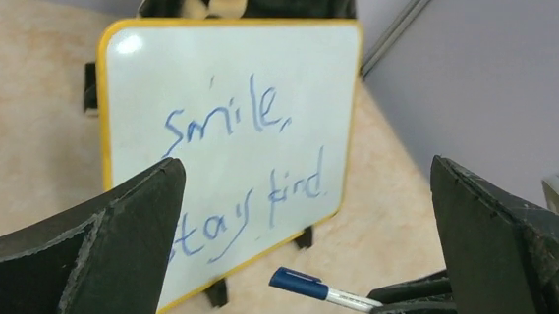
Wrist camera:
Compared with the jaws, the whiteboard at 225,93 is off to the left.
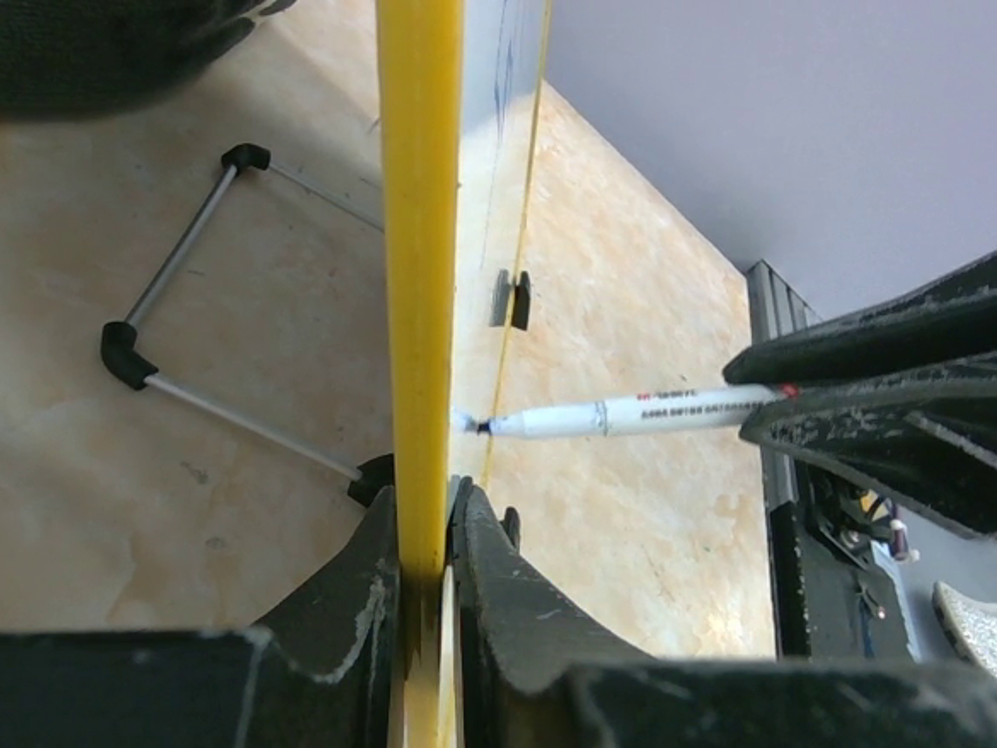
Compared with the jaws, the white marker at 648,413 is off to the right.
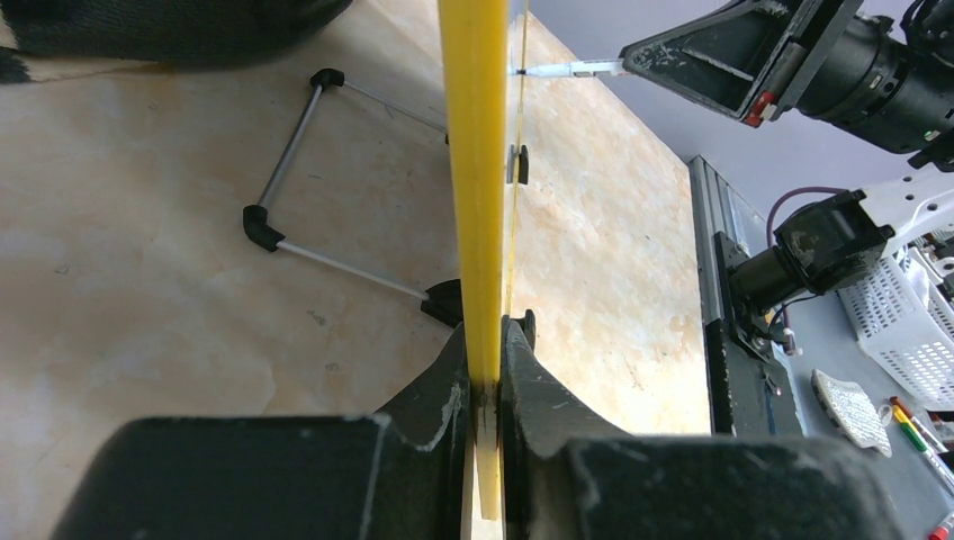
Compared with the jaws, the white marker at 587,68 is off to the right.
